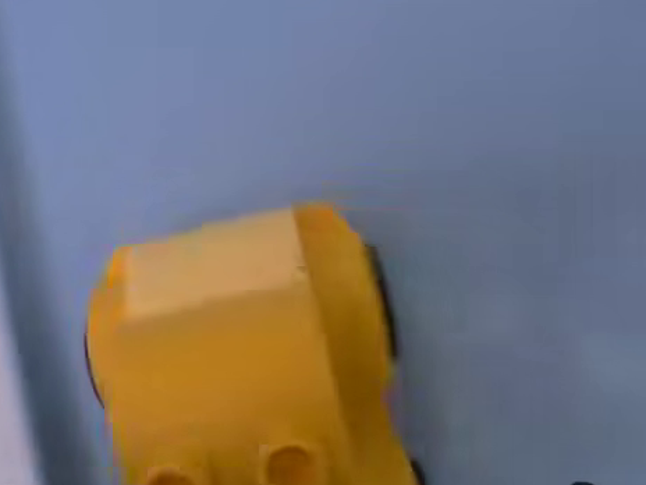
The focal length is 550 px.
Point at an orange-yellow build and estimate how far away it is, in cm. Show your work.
Position in the image: (240, 346)
Opposite edges: (123, 473), (387, 415)
Size in pixels = √((387 - 123)² + (473 - 415)²) = 270 px
Physical size ≈ 4.5 cm
Depth = focal length · physical size / size in pixels = 550 · 4.5 / 270 = 9.2 cm
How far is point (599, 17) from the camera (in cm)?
13.3
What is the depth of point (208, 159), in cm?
13.8
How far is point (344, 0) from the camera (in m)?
0.135
